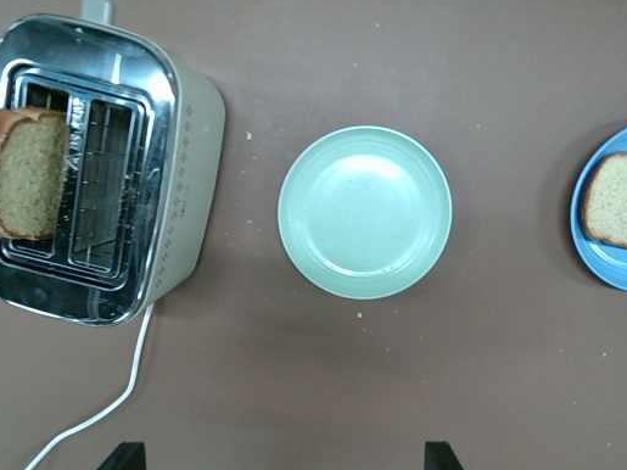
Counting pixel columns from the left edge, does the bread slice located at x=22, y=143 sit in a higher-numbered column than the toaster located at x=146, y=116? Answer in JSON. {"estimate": "no"}
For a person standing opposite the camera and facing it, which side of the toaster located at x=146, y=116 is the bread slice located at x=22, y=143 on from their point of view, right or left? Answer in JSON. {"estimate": "right"}
